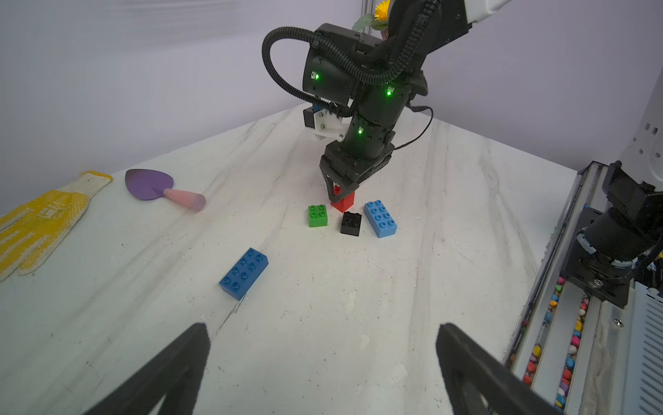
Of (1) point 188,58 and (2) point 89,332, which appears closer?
(2) point 89,332

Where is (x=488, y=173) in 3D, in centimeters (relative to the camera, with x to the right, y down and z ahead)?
(37.4, -6.8, 53.9)

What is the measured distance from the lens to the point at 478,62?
0.645m

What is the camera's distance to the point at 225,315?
307 millimetres

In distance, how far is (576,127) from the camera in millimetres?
577

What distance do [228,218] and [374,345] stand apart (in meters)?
0.308

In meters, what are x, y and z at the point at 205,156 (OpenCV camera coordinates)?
(-0.293, -0.107, 0.557)

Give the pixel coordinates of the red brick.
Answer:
(344, 202)

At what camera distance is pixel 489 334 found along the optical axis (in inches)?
11.72

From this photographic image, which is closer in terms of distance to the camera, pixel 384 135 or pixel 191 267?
pixel 384 135

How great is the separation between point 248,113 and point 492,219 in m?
0.666

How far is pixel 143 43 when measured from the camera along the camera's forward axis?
0.470 metres

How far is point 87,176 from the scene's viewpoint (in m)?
0.477

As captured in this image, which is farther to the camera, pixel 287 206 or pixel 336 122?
pixel 287 206

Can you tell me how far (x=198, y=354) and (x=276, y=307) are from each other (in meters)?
0.243

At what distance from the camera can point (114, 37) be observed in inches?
17.24

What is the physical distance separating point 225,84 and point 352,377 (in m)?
0.663

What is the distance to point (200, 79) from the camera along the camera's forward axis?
568 millimetres
